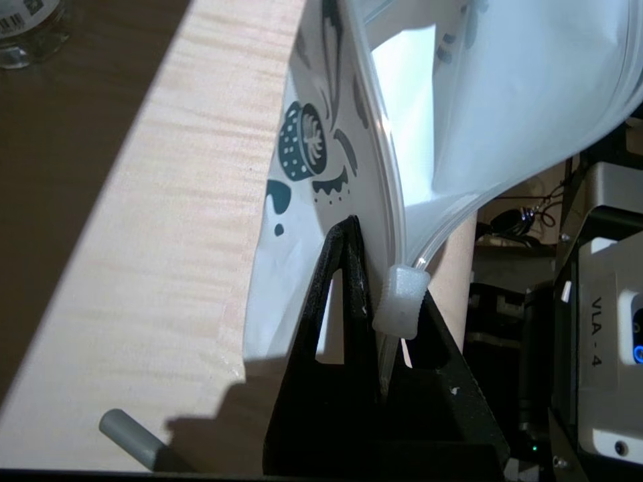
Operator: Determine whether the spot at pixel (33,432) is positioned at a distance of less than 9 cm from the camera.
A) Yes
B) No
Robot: B
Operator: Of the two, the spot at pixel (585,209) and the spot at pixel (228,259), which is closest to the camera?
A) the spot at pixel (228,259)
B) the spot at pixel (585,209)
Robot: A
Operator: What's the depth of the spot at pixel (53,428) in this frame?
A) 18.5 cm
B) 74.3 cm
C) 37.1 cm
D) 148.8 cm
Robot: A
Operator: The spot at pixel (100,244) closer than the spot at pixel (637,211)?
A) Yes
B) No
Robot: A
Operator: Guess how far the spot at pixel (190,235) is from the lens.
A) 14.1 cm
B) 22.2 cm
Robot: B
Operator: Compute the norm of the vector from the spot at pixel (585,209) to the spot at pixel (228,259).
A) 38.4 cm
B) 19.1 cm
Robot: A
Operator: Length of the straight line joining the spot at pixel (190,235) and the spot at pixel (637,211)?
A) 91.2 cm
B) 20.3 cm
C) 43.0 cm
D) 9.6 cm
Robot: C
